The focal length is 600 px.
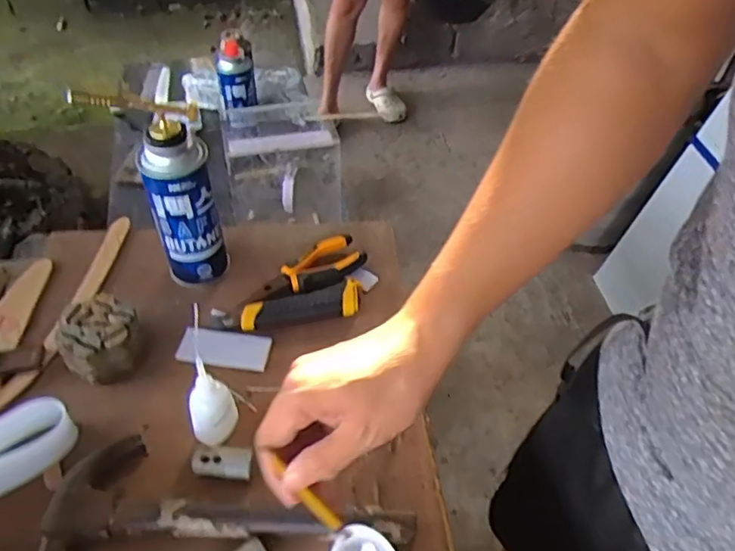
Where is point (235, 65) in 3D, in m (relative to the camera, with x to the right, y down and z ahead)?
(-0.236, -0.375, 1.066)

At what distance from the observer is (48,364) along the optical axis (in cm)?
59.0

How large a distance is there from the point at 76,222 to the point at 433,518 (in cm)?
146.4

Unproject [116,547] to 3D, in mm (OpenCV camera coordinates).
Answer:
(-198, 215, 472)

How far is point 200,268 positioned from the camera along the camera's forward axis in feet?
2.133

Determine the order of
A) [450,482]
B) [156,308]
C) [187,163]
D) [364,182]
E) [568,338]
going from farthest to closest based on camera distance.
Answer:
[364,182] → [568,338] → [450,482] → [156,308] → [187,163]

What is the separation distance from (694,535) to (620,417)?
95 millimetres

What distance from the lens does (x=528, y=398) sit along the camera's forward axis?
1512 mm

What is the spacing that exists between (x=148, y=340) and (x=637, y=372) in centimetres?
46.1

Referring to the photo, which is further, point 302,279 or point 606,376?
point 302,279

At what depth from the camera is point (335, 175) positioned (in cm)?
86.6

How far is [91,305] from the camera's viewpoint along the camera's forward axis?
0.587m

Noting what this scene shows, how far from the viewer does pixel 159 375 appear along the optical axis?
59.9cm

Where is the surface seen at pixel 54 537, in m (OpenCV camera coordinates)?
(-0.242, 0.203, 0.461)

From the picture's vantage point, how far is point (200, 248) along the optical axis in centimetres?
63.1

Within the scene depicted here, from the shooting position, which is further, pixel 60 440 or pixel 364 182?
pixel 364 182

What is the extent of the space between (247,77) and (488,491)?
3.253 feet

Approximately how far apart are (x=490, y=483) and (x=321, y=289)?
0.866 meters

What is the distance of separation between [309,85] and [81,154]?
88.0cm

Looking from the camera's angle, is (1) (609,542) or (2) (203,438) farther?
(2) (203,438)

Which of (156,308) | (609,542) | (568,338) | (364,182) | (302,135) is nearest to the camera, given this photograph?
(609,542)

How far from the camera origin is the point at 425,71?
250.1cm

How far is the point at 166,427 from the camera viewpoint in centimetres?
56.0
